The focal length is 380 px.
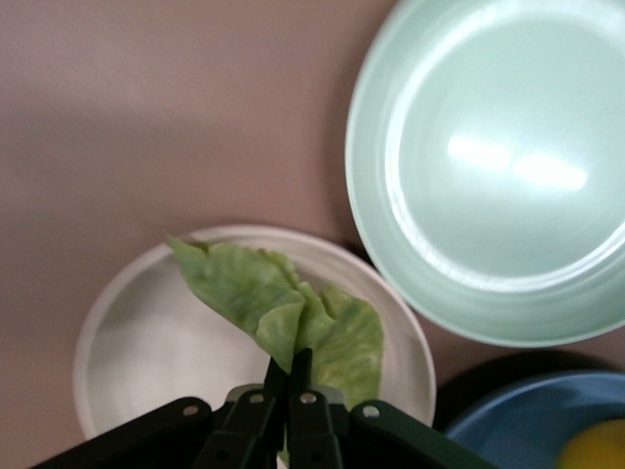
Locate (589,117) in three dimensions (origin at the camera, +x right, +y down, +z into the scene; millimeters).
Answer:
(142, -63, 195)

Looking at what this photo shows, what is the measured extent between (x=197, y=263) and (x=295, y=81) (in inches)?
4.15

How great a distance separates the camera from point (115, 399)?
0.219 meters

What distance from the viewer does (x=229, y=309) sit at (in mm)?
156

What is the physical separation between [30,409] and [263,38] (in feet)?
0.873

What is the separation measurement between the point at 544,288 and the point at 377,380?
0.377 ft

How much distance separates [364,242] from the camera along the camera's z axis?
18.1 centimetres

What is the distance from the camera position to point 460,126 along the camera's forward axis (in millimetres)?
194

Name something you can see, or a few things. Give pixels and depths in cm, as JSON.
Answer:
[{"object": "beige plate", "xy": [137, 343], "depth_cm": 21.7}, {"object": "green lettuce leaf", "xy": [283, 314], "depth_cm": 14.7}]

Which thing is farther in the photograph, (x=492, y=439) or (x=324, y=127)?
(x=492, y=439)

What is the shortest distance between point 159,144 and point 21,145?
75mm

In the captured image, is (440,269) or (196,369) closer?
(440,269)

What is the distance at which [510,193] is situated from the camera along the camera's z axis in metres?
0.203

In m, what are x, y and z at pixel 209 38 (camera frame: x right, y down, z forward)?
(-0.054, -0.101, 0.190)

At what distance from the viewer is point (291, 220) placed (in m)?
0.210

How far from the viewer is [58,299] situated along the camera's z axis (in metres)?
0.223

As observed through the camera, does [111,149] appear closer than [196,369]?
Yes

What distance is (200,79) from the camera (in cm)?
19.5
